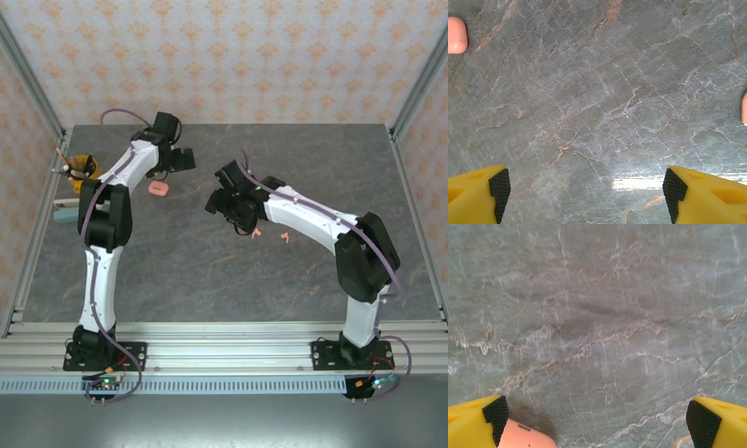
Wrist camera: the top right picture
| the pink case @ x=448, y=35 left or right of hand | left |
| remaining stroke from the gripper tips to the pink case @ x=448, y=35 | 7 in |
